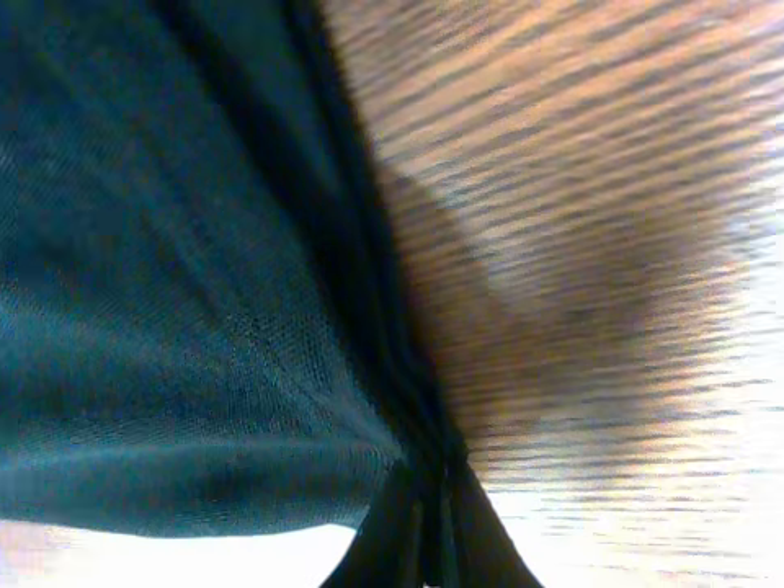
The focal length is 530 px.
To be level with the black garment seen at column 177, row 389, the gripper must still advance 24 millimetres.
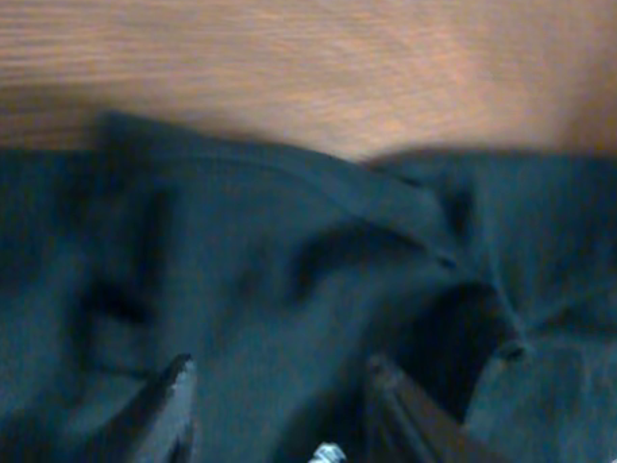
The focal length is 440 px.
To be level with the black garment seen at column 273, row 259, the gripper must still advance 91 millimetres.
